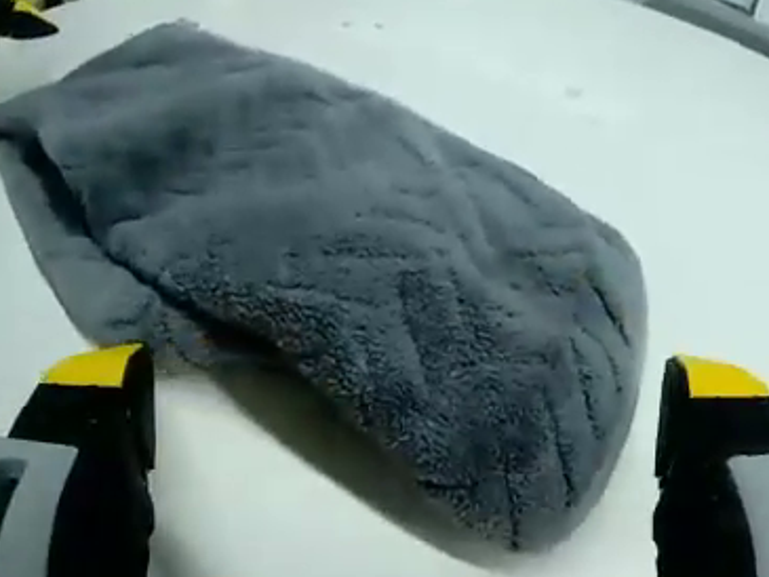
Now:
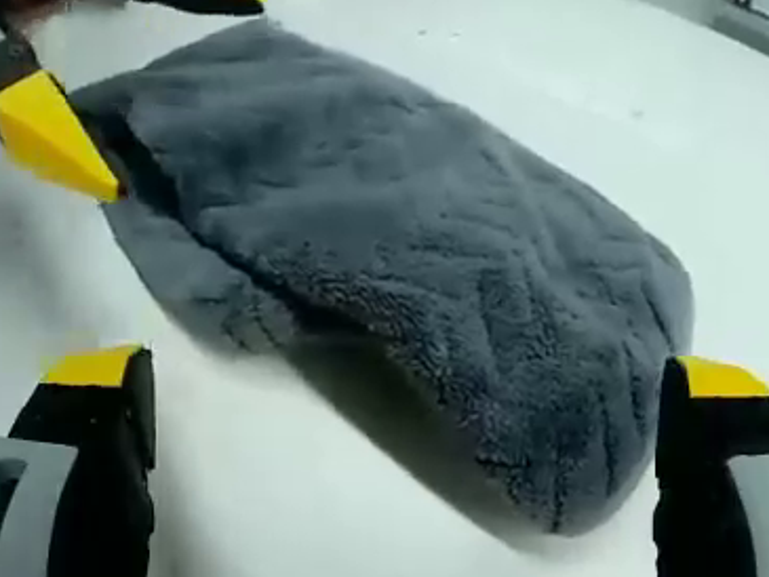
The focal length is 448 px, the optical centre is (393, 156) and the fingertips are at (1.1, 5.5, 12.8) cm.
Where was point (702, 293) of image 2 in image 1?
[654, 278]
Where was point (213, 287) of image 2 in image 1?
[125, 307]
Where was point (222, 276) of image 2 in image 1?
[133, 296]
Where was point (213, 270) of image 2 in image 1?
[125, 289]
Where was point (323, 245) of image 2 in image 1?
[229, 255]
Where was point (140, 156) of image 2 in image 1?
[51, 174]
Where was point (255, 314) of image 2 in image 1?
[167, 335]
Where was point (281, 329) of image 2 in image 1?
[193, 349]
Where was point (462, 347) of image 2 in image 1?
[383, 360]
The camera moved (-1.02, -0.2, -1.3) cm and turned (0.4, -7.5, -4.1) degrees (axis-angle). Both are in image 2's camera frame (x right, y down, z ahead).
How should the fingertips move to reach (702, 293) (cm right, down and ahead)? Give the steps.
In image 1: (654, 278)
Lens distortion: too large to triangulate
Depth by eye: about 17.5 cm
Right of the camera: about 15.3 cm
Down from the camera: about 6.8 cm
Offset = (right, down, depth) - fingertips = (15.3, 6.8, 17.5) - (1.1, 5.5, 12.8) = (14.2, 1.3, 4.7) cm
Between the fingers? no
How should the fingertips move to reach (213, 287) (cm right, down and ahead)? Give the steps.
In image 1: (125, 307)
Lens distortion: too large to triangulate
Depth by eye: about 15.7 cm
Right of the camera: about -6.9 cm
Down from the camera: about 5.0 cm
Offset = (right, down, depth) - fingertips = (-6.9, 5.0, 15.7) - (1.1, 5.5, 12.8) = (-8.0, -0.5, 2.9) cm
Between the fingers? no
